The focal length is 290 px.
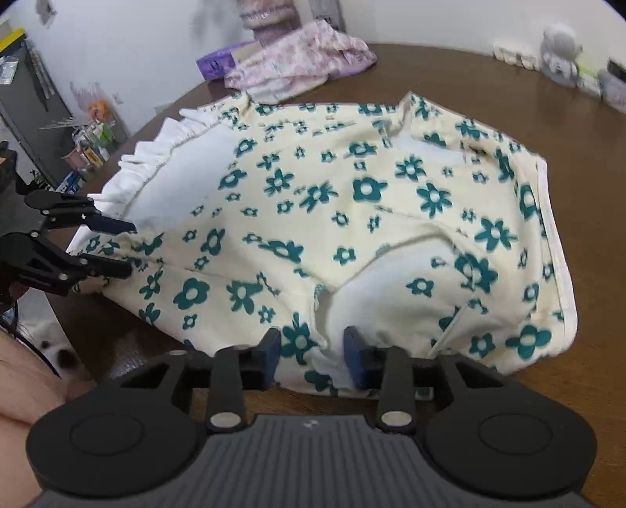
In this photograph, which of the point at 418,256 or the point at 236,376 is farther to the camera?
the point at 418,256

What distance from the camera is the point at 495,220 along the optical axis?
0.188 meters

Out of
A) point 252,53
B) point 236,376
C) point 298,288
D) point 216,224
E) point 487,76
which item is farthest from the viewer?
point 252,53

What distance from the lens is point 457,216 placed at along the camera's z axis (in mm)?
197

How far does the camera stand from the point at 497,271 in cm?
16.1

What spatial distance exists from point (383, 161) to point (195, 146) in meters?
0.264

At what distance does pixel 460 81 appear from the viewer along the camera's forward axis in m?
0.347

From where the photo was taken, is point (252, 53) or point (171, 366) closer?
point (171, 366)

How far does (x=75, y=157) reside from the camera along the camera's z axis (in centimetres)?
155.9

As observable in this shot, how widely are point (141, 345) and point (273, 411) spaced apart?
0.423 feet

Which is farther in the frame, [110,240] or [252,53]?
[252,53]

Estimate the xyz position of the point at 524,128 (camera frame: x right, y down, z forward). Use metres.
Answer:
(0.256, -0.165, 0.256)

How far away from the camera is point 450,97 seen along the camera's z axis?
0.319 metres

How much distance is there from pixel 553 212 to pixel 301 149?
25.4cm

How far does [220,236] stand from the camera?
234mm

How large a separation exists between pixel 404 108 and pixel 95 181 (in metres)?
0.555

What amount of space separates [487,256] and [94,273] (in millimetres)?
314

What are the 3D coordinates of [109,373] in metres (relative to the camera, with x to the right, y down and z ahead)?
(-0.176, 0.094, 0.197)

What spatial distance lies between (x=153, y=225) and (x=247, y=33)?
0.766 metres

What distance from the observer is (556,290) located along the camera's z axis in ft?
0.463

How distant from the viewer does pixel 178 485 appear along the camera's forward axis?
3.5cm

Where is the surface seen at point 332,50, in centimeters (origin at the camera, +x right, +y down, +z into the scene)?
(3.6, -38.0, 41.6)

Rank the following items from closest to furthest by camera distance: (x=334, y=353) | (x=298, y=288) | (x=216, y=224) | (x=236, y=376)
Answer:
(x=236, y=376) < (x=334, y=353) < (x=298, y=288) < (x=216, y=224)
